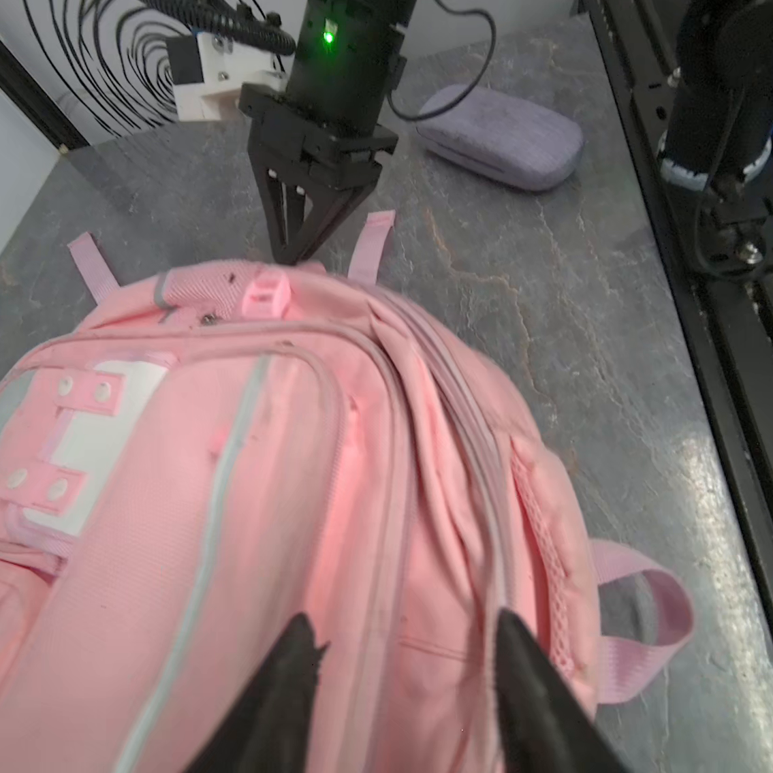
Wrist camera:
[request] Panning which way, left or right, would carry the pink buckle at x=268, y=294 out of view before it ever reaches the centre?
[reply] right
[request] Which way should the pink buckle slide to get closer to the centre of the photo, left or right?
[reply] right
